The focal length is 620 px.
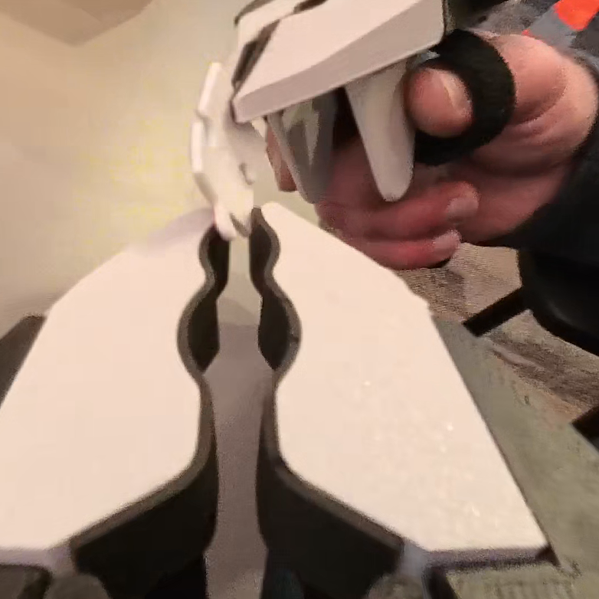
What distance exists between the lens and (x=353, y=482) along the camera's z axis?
0.072 metres

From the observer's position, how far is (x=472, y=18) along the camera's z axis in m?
0.170

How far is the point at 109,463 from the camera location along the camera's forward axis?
0.071 meters

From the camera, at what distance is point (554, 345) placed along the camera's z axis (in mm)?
1751

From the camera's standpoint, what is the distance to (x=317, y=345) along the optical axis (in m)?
0.090

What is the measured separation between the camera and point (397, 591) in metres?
0.062
